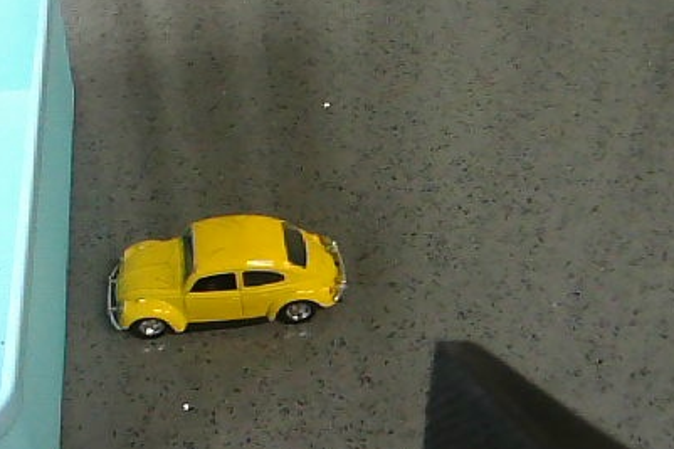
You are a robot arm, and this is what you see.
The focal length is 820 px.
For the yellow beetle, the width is 0.047 metres.
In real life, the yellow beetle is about 0.111 metres long.
